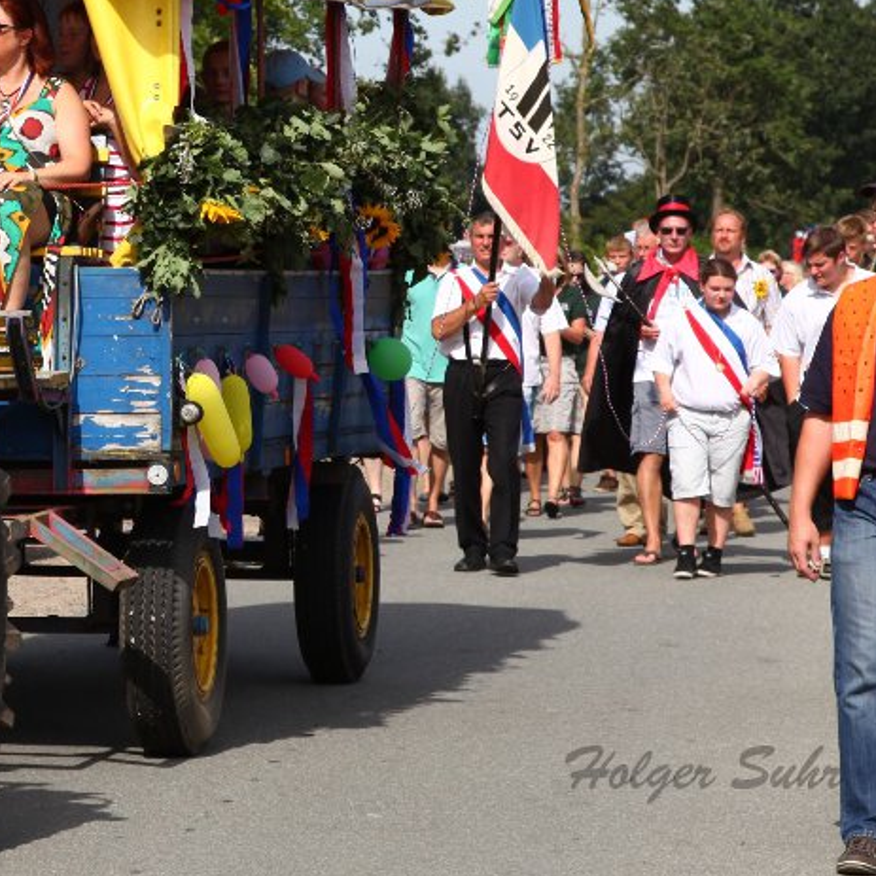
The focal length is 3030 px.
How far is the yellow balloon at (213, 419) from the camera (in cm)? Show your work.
Endpoints: (196, 370), (229, 468)
True span ≈ 34.2 cm
Span in pixels = √((229 − 196)² + (468 − 370)²) = 103 px
Depth = focal length × true span ÷ span in pixels = 3030 × 34.2 ÷ 103 = 1006.1 cm
